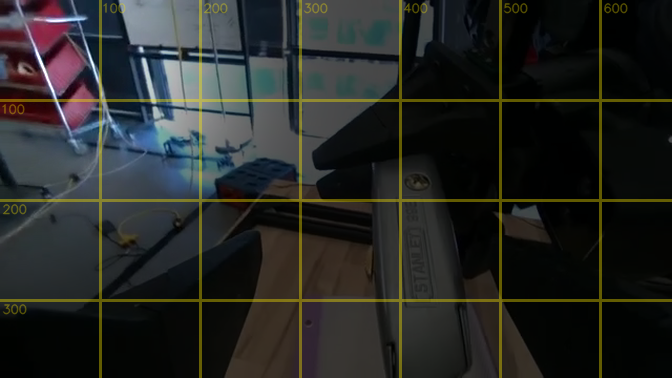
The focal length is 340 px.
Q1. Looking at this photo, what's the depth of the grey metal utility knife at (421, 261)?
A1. Around 0.10 m.

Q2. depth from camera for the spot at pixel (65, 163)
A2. Approximately 3.00 m.

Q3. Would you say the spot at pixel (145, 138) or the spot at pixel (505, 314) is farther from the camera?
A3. It's the spot at pixel (145, 138).

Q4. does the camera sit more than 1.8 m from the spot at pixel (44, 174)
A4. Yes

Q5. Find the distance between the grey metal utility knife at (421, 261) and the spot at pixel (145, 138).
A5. Roughly 4.00 m in a straight line.

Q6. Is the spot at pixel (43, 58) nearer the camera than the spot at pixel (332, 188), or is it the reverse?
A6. The spot at pixel (332, 188) is nearer.

